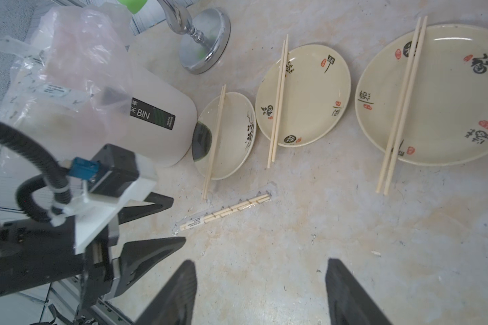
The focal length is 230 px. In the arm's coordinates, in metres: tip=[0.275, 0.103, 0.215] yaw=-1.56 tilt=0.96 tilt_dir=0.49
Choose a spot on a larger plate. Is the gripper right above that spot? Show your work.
Larger plate: pixel (451, 115)
Going straight down, the gripper lands at: (364, 240)
Gap right in the image ≈ 0.102 m
Gap up in the image ≈ 0.116 m
Image right, in the arm's axes = (cos(yaw), sin(yaw)) = (cos(-1.56), sin(-1.56)) = (0.011, -1.000)
Image up, in the arm's axes = (-sin(yaw), cos(yaw)) = (1.000, 0.011)
Move = gap right * image right + gap up * image up = 0.102 * (0.011, -1.000) + 0.116 * (1.000, 0.011) = (0.117, -0.101) m
New position = tip + move = (0.275, 0.103) + (0.117, -0.101) = (0.392, 0.002) m
Distance to move = sqrt(0.117^2 + (-0.101)^2) = 0.155 m
Lined up (within 0.02 m)? 0.155 >= 0.02, so no
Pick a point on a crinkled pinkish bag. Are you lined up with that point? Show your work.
Crinkled pinkish bag: pixel (75, 60)
Going straight down, the gripper lands at: (364, 240)
Gap right in the image ≈ -0.252 m
Gap up in the image ≈ 0.184 m
Image right, in the arm's axes = (cos(yaw), sin(yaw)) = (cos(-1.56), sin(-1.56)) = (0.011, -1.000)
Image up, in the arm's axes = (-sin(yaw), cos(yaw)) = (1.000, 0.011)
Move = gap right * image right + gap up * image up = -0.252 * (0.011, -1.000) + 0.184 * (1.000, 0.011) = (0.181, 0.254) m
New position = tip + move = (0.275, 0.103) + (0.181, 0.254) = (0.456, 0.357) m
Distance to move = sqrt(0.181^2 + 0.254^2) = 0.312 m
Lined up (within 0.02 m)? 0.312 >= 0.02, so no
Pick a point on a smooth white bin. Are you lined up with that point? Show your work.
Smooth white bin: pixel (170, 147)
Going straight down, the gripper lands at: (364, 240)
Gap right in the image ≈ -0.314 m
Gap up in the image ≈ 0.138 m
Image right, in the arm's axes = (cos(yaw), sin(yaw)) = (cos(-1.56), sin(-1.56)) = (0.011, -1.000)
Image up, in the arm's axes = (-sin(yaw), cos(yaw)) = (1.000, 0.011)
Move = gap right * image right + gap up * image up = -0.314 * (0.011, -1.000) + 0.138 * (1.000, 0.011) = (0.135, 0.316) m
New position = tip + move = (0.275, 0.103) + (0.135, 0.316) = (0.410, 0.419) m
Distance to move = sqrt(0.135^2 + 0.316^2) = 0.344 m
Lined up (within 0.02 m)? 0.344 >= 0.02, so no
